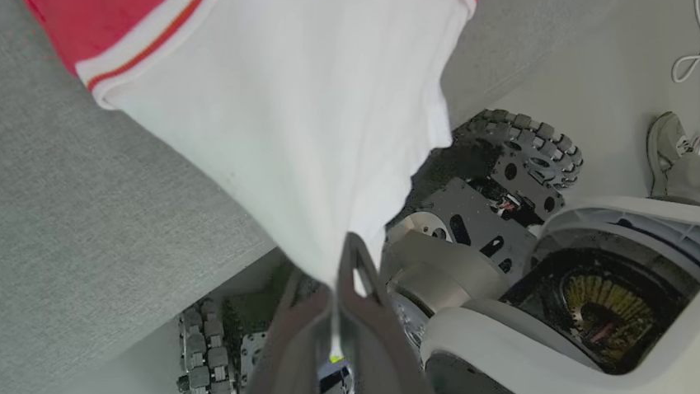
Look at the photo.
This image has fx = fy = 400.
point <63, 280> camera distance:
18.8 cm.
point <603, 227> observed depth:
30.9 cm.
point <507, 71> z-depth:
31.9 cm.
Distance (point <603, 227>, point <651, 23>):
92.4 cm.
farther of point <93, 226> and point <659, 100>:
Point <659, 100>.
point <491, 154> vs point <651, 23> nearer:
Point <491, 154>.
